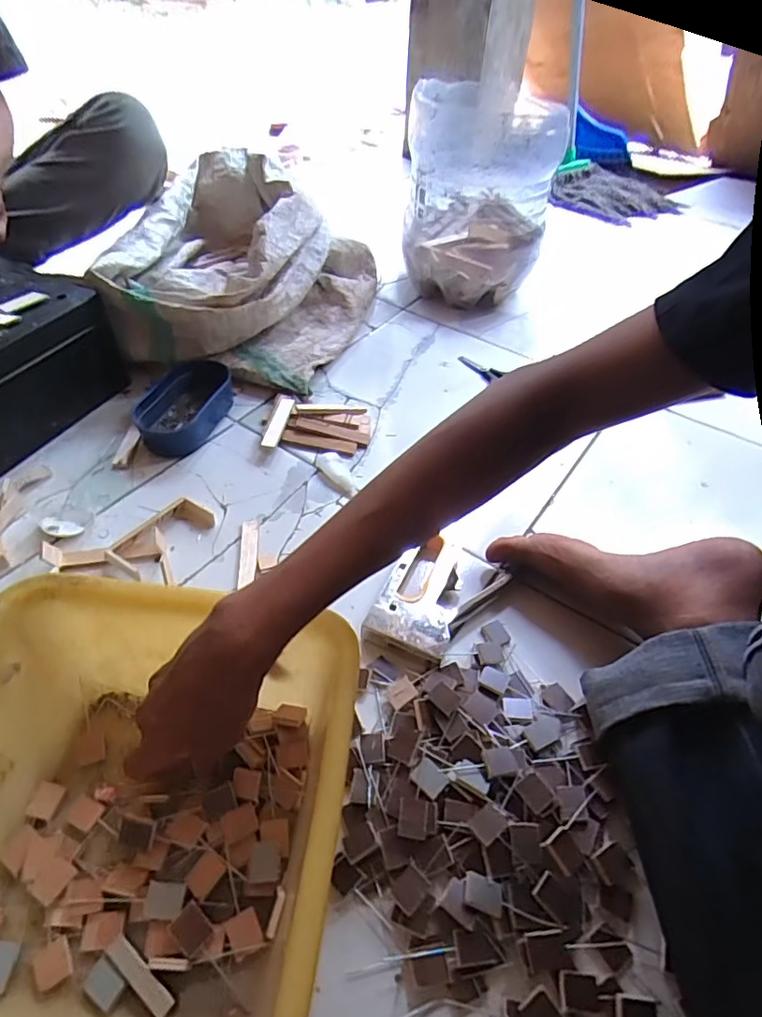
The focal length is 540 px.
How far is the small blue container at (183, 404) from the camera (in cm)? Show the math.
Edges: (227, 367), (146, 449)
Physical span ≈ 14.9 cm
Span in pixels = √((227 - 146)² + (449 - 367)²) = 115 px
Depth = focal length × physical span / span in pixels = 540 × 14.9 / 115 = 70.0 cm
